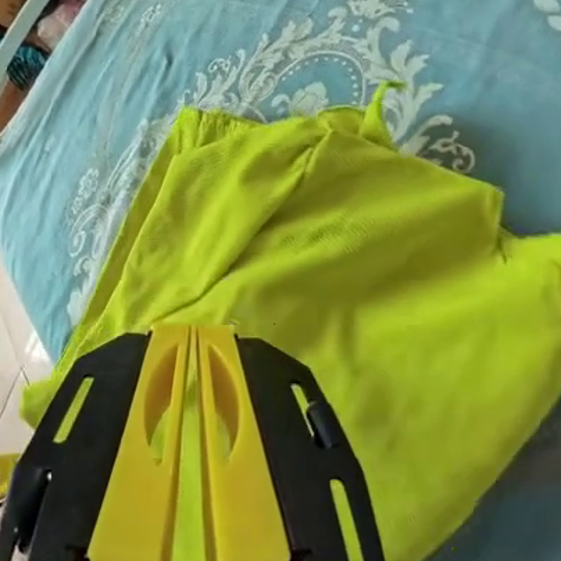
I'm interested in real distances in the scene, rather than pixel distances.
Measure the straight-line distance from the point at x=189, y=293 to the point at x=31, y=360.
175.6 centimeters

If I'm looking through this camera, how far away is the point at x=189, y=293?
29.0 centimeters

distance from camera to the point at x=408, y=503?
18.3 centimeters

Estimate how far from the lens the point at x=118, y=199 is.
44.0 centimeters

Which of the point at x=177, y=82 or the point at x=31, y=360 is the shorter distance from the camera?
the point at x=177, y=82

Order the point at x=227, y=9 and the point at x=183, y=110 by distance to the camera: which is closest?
the point at x=183, y=110

